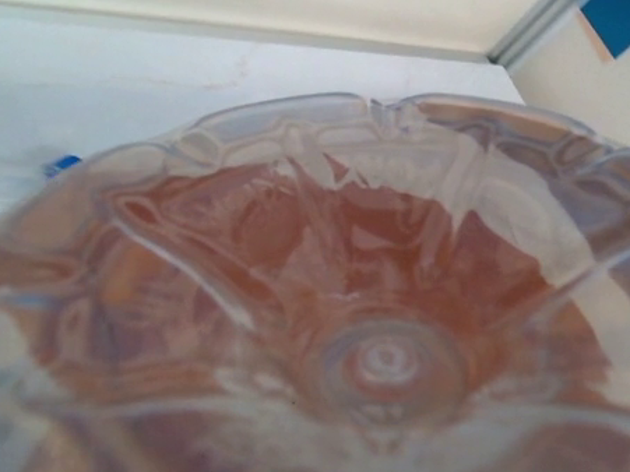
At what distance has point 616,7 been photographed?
710mm

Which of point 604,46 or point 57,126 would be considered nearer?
point 57,126

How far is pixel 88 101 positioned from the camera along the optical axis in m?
0.464

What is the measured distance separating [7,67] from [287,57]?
0.880 feet

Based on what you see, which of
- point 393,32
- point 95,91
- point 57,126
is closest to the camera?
point 57,126

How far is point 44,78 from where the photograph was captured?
45.6cm

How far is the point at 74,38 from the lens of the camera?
0.488m

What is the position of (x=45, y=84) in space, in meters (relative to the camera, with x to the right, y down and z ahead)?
(-0.215, -0.122, 0.455)

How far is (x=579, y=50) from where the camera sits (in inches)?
30.08

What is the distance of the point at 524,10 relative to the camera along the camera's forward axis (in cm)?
77.8

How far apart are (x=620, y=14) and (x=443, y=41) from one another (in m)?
0.247

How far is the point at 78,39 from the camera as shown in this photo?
489mm

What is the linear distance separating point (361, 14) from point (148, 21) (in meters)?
0.257

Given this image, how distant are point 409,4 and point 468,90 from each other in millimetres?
146

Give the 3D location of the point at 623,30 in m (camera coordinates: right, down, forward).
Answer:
(0.426, -0.285, 0.707)

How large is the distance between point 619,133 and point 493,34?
0.784 feet

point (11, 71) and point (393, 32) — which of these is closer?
point (11, 71)

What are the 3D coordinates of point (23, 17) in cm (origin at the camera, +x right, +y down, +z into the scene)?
(-24.3, -18.3, 47.3)

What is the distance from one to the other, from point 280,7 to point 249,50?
0.072 metres

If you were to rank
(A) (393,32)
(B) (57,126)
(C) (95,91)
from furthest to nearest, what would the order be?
(A) (393,32), (C) (95,91), (B) (57,126)

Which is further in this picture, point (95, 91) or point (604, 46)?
point (604, 46)

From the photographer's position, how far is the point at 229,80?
0.548 m

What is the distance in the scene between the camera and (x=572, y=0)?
751 mm
